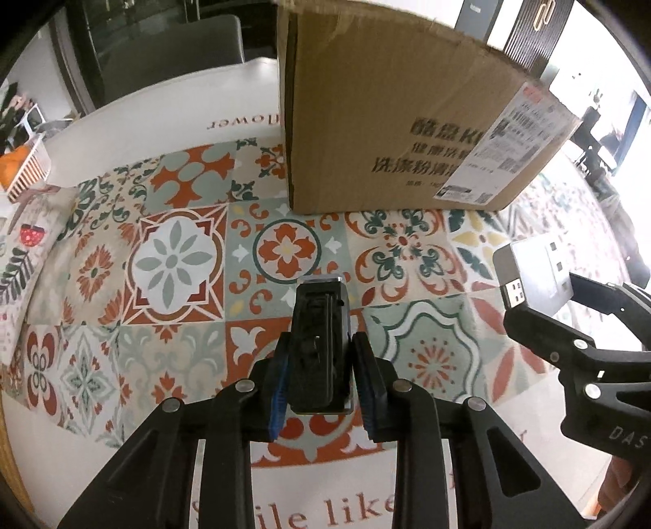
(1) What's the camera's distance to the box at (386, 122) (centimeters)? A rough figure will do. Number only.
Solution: 12
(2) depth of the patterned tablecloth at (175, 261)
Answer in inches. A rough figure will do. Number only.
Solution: 7
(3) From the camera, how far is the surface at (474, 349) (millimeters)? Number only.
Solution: 165
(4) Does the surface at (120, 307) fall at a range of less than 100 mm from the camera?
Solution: no
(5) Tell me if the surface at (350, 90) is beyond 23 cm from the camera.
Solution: no
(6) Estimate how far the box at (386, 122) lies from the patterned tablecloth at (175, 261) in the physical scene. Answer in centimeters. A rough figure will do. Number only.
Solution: 18
